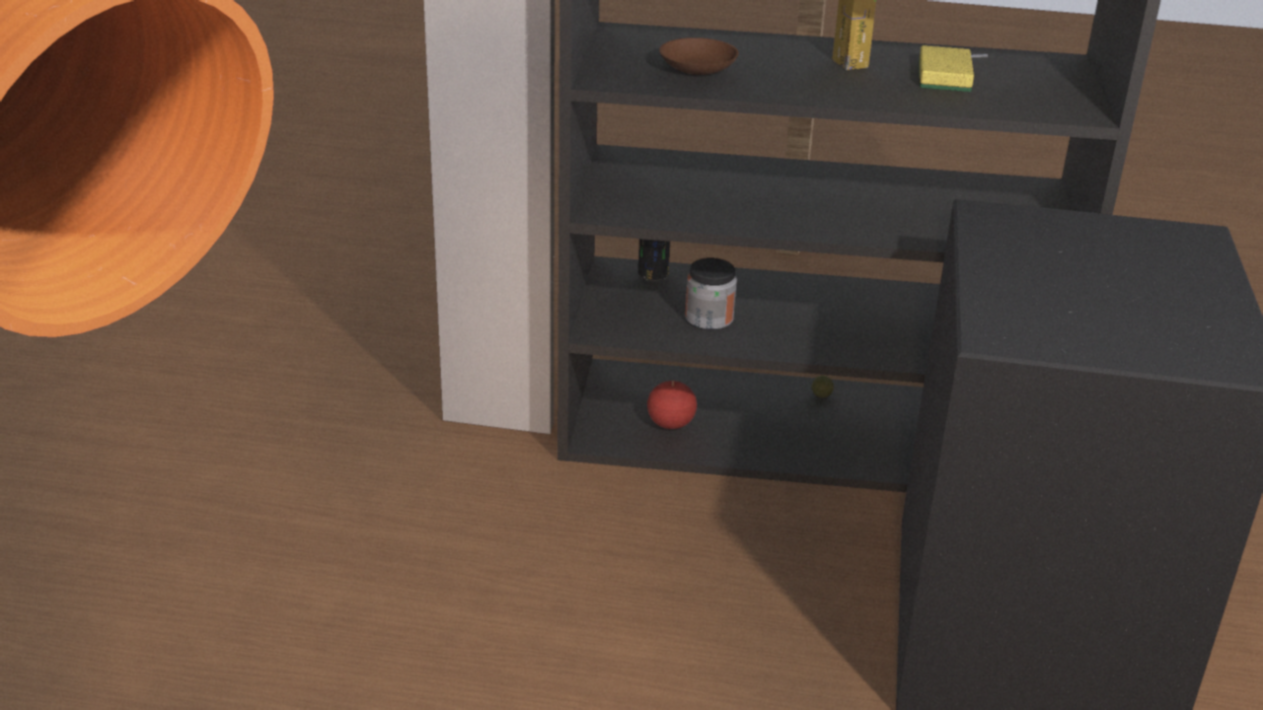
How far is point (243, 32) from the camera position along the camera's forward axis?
0.291m

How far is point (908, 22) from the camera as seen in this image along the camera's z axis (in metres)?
4.376

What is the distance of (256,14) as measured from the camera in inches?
167.64

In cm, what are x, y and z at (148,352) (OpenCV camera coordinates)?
(-88.2, -0.4, 265.0)

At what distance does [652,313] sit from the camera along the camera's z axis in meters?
2.372

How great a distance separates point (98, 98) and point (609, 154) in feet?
6.842

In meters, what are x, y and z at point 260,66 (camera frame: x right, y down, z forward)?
(-0.077, -0.060, 0.301)

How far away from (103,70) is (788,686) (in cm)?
175.7

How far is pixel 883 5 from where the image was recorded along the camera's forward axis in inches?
177.41

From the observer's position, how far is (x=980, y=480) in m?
1.720

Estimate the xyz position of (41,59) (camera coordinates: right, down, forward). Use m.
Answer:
(-0.134, -0.067, 0.329)

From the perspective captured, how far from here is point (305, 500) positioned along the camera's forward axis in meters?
2.290

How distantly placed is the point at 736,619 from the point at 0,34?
1.900 meters

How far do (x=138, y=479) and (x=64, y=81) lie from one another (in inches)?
83.37

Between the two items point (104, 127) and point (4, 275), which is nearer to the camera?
point (4, 275)

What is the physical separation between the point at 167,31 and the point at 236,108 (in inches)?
0.85

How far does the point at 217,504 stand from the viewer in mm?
2274

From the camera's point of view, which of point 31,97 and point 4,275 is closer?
point 4,275

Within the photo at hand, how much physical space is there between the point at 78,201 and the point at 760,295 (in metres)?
2.141

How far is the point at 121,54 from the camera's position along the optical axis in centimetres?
32.1
